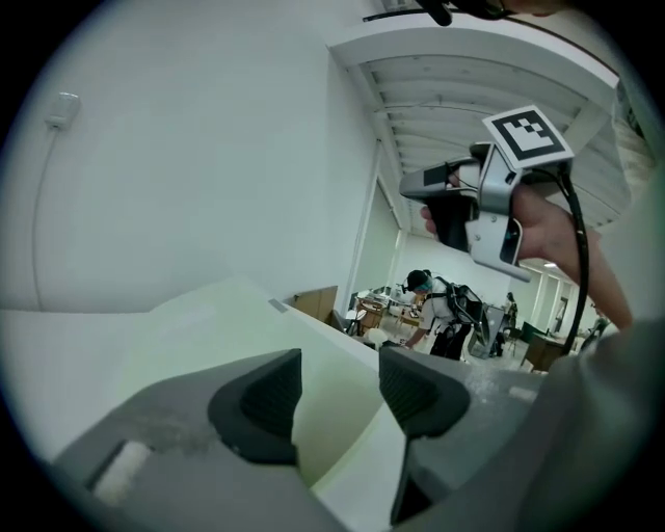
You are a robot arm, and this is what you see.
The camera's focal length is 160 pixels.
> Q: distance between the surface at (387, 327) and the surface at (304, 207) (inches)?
Around 121.9 in
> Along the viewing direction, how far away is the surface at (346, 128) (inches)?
Around 36.7 in
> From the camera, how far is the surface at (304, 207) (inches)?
Around 33.0 in
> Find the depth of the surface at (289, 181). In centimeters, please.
Around 69.5 cm
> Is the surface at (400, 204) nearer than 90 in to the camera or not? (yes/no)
No
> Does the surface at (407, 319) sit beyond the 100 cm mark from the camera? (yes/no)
Yes
